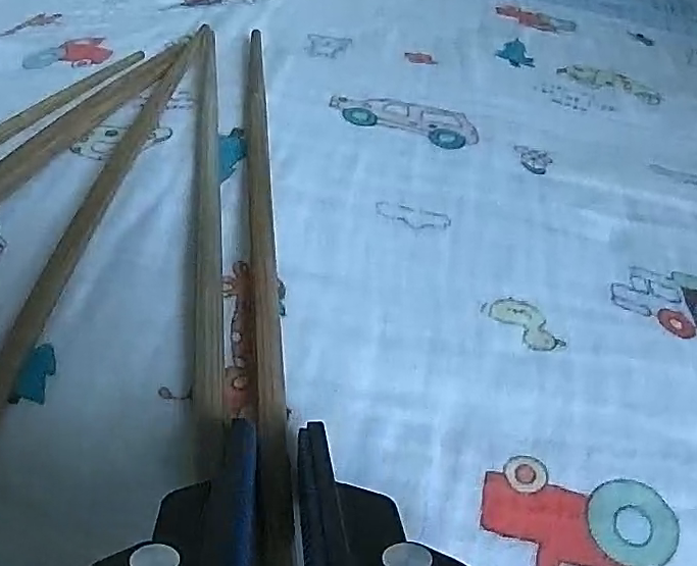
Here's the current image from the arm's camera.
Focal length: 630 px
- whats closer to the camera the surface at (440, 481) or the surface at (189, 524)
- the surface at (189, 524)
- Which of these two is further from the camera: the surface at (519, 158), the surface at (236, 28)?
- the surface at (236, 28)
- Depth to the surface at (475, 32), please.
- 29.3 cm
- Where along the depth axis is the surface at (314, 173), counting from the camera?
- 19.9 cm
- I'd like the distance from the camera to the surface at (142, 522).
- 11.5 cm
